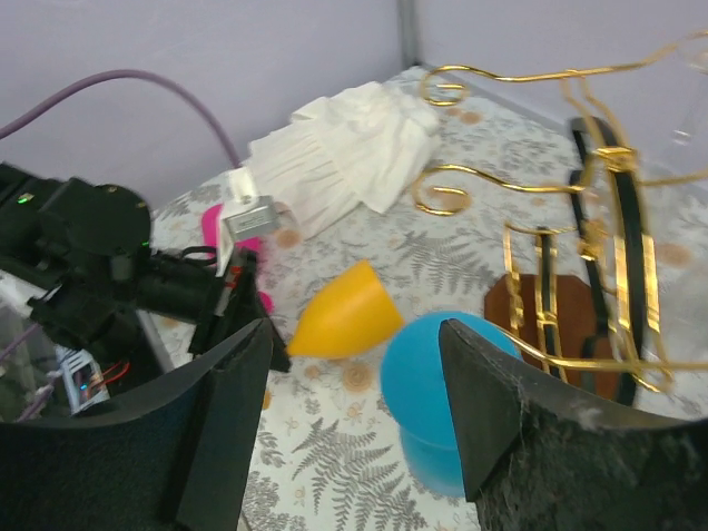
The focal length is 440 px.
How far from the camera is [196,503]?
0.269ft

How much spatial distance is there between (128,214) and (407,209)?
436mm

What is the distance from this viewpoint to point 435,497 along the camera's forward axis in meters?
0.423

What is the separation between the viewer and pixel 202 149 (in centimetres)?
82.6

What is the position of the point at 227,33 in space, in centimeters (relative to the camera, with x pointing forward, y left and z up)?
(73.2, 21.2, 38.8)

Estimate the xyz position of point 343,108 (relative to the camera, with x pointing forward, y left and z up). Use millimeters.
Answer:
(784, 19, 281)

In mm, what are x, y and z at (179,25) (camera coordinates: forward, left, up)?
(684, 273, 377)

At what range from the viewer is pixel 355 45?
887 millimetres

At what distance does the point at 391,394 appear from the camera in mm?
227

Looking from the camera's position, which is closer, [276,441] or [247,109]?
[276,441]

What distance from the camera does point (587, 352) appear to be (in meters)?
0.330

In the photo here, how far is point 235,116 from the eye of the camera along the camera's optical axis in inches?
32.53

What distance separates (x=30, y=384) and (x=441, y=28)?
0.924 m

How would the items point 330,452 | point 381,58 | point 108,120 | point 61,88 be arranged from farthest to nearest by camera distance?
point 381,58
point 108,120
point 61,88
point 330,452

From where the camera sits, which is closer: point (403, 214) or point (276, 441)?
point (276, 441)

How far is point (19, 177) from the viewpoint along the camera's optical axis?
35.3 cm

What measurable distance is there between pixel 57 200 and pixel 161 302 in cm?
11.2

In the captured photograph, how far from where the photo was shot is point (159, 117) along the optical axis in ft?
2.452

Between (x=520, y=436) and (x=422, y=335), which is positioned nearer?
(x=520, y=436)

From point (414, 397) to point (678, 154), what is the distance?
62.7 cm

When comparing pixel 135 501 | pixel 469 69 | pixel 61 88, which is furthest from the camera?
pixel 469 69

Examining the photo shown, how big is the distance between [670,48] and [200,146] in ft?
2.420

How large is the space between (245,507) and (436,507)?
19.7 cm
